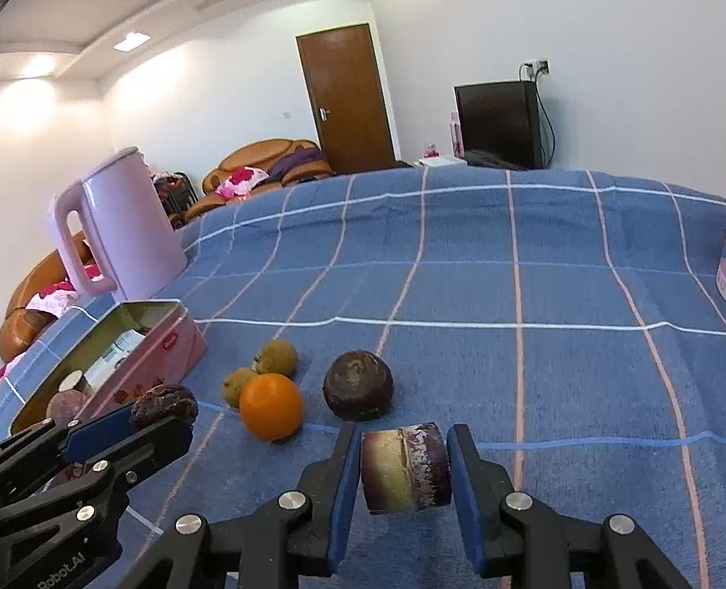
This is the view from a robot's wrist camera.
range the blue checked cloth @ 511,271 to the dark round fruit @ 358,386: 0.169 meters
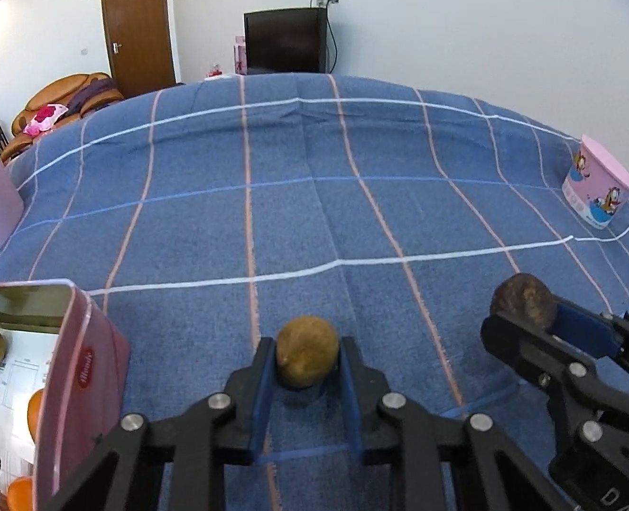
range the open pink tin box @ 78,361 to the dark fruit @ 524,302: 0.181 meters
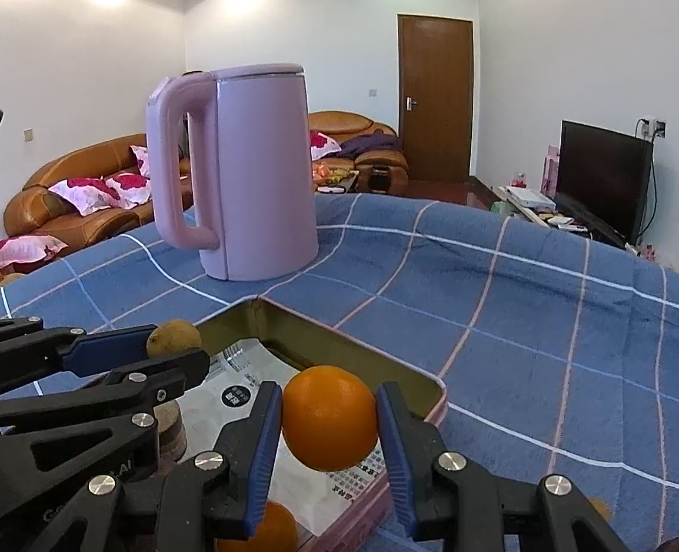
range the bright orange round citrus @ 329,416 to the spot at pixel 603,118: 2.134 meters
